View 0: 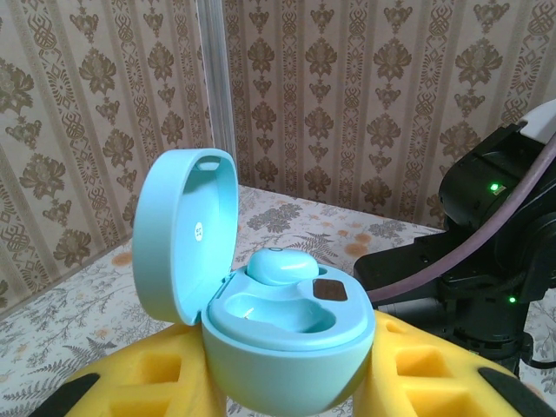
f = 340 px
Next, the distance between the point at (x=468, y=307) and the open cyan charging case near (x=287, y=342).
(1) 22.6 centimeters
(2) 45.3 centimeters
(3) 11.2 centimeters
(1)

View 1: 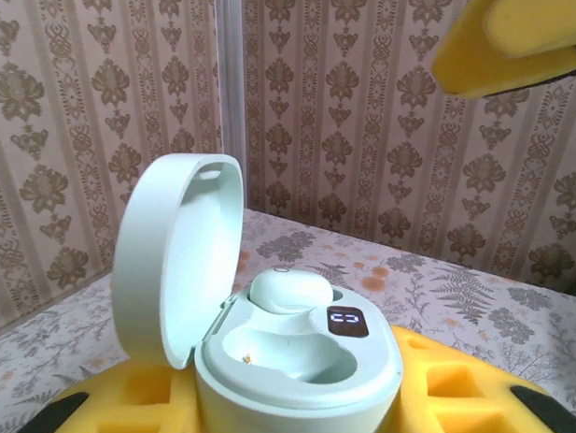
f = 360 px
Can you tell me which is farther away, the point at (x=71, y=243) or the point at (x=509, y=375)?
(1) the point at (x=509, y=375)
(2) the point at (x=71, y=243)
(2)

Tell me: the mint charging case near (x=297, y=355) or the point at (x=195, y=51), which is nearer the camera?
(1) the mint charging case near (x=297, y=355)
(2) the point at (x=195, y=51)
(1)

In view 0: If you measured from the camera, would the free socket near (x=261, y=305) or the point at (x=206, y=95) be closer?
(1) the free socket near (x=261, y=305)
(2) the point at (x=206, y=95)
(1)

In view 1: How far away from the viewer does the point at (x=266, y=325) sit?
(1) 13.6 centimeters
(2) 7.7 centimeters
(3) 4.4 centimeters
(2)

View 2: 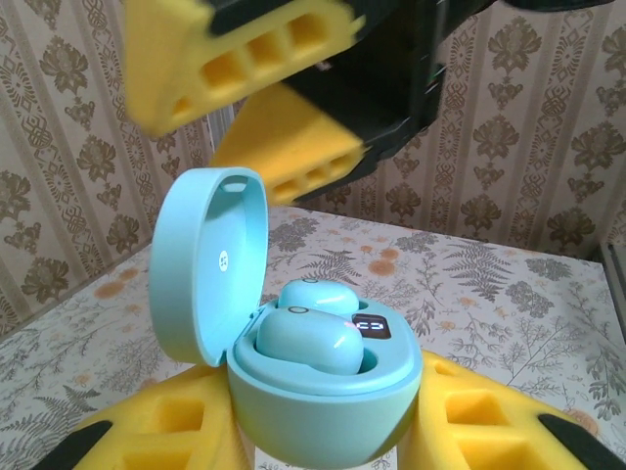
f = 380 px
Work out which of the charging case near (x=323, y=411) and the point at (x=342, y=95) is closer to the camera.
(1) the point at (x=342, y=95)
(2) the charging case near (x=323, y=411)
(2)

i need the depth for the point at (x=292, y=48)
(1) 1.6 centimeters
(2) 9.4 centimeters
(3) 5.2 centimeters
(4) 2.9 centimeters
(2)

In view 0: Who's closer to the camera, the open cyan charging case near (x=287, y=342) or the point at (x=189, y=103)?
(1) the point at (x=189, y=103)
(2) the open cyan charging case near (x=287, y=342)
(2)

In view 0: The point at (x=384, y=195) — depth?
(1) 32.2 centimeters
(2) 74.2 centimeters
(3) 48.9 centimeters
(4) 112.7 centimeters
(2)

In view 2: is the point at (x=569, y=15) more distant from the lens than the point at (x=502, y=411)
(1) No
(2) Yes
(2)

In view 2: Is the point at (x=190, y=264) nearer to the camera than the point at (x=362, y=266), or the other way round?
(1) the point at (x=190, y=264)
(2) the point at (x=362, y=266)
(1)

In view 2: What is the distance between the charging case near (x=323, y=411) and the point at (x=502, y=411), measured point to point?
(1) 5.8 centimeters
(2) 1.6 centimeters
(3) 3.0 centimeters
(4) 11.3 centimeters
(3)

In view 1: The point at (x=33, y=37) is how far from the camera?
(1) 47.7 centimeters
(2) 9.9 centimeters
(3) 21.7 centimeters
(1)

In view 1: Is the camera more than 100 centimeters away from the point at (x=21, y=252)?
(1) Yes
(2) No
(2)

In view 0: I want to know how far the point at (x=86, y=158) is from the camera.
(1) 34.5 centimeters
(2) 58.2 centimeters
(2)

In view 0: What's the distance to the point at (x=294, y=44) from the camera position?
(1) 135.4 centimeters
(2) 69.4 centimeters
(2)

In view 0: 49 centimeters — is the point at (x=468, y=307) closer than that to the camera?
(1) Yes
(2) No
(1)

